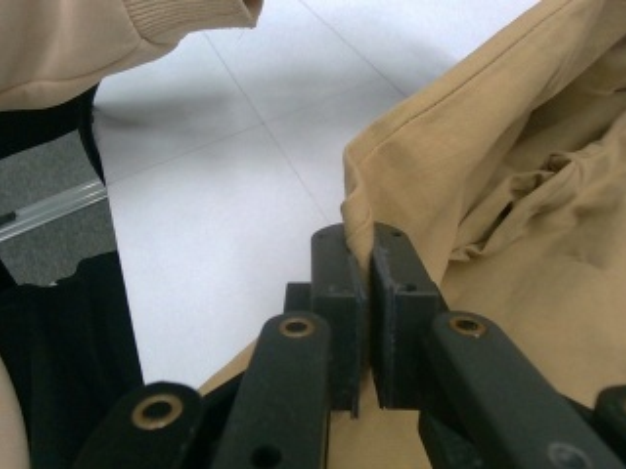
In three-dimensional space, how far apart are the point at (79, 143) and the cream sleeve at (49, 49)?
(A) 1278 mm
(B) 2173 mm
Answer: A
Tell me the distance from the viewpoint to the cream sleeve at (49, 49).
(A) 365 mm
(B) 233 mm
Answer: B
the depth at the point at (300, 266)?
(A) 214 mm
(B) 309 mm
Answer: A
